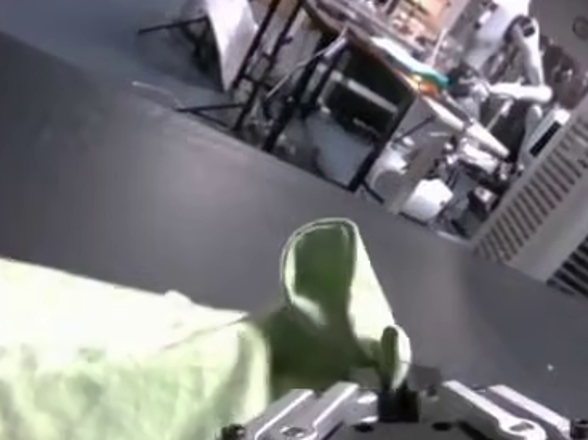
Could you tell me how far apart point (561,373) and point (26,356) really are, in millimeters? 563
Distance of point (217,266) from the lens, in millimeters? 428
How far apart are point (157,178) and point (569,148) in real space, point to point, in millimeters? 1329
Not the pixel distance, the real one: how far is point (241,248) from point (575,7), in millimeters? 7576
What depth would a depth sensor at the camera report for point (157,178), in millimeters? 489
